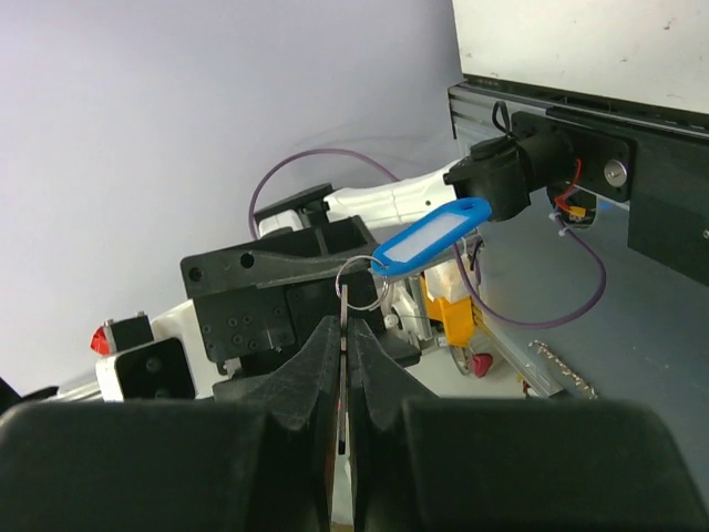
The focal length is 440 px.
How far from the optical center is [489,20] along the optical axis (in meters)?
0.574

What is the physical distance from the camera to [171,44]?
610 millimetres

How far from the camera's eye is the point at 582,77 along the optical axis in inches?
18.01

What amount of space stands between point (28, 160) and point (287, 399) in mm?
735

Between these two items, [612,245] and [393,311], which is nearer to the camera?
[612,245]

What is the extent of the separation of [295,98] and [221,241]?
269 mm

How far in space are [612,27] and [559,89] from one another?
3.89 inches

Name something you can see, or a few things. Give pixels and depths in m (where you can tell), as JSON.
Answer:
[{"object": "thin silver key", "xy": [345, 321], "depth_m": 0.133}, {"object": "thin metal ring", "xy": [360, 283]}, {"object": "blue tag", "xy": [432, 236]}]

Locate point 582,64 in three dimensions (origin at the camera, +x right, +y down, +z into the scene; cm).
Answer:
(24.1, -20.9, 45.2)

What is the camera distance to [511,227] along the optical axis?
2.406 feet

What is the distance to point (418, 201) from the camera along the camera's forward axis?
0.534 meters

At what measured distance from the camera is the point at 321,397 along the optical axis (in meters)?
0.076

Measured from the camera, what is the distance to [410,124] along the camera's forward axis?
76.3cm

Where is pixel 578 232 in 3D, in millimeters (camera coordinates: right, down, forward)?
(292, -42, 559)

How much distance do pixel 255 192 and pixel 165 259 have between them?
19.2 cm

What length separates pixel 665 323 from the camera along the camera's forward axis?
0.476 meters

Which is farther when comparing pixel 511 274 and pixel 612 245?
pixel 511 274
